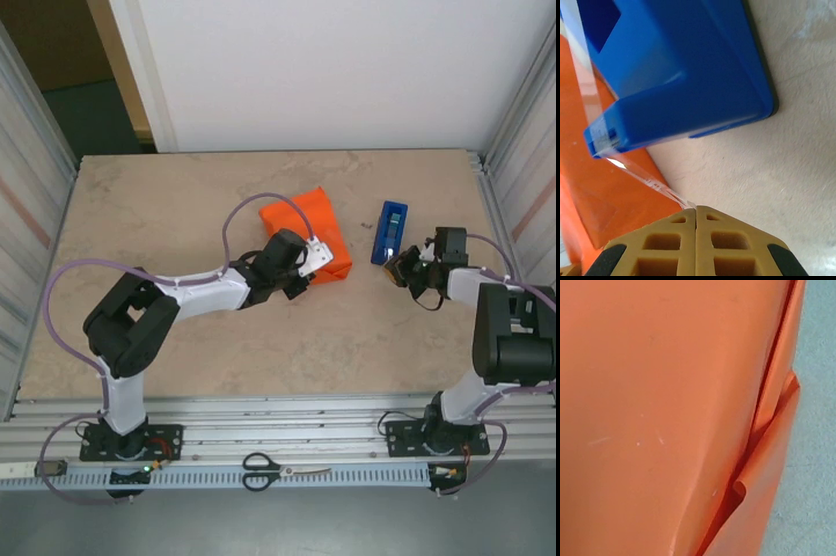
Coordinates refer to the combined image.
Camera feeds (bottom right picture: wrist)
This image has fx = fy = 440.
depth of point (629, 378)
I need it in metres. roughly 0.098 metres
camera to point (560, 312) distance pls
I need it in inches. roughly 4.3 inches
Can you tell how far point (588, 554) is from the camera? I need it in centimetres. roughly 8.6 centimetres
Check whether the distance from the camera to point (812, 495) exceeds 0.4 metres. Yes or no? no
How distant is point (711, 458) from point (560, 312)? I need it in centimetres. roughly 5.4 centimetres
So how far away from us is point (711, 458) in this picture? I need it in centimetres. roughly 9.2 centimetres
